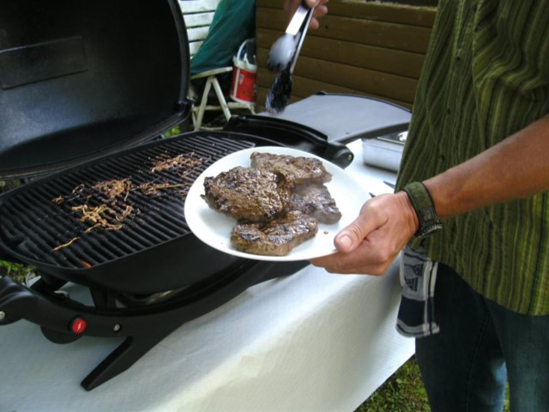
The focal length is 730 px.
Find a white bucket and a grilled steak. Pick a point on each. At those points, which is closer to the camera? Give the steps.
White bucket: at (243, 76), depth: about 344.2 cm
Grilled steak: at (273, 235), depth: about 104.5 cm
Compare the depths: 104.5 < 344.2
Answer: grilled steak
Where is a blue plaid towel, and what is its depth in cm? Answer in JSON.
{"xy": [417, 294], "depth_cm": 128.3}
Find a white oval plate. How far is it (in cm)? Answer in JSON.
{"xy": [224, 223], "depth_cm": 110.0}
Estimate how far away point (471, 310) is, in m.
1.259
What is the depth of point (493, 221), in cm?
109.1
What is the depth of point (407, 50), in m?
2.685
